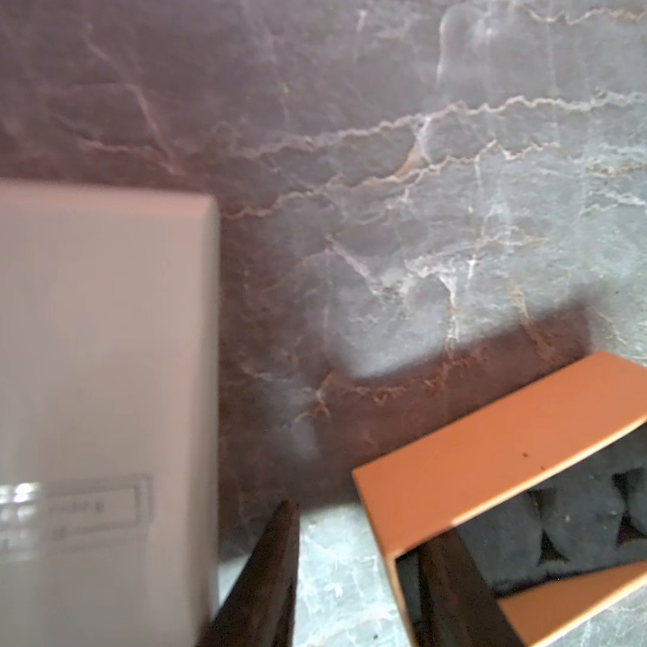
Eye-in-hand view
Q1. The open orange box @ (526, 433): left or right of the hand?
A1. right

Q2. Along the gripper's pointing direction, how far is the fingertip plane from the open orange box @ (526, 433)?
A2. roughly 0.7cm

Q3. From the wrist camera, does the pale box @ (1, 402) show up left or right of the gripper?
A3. left

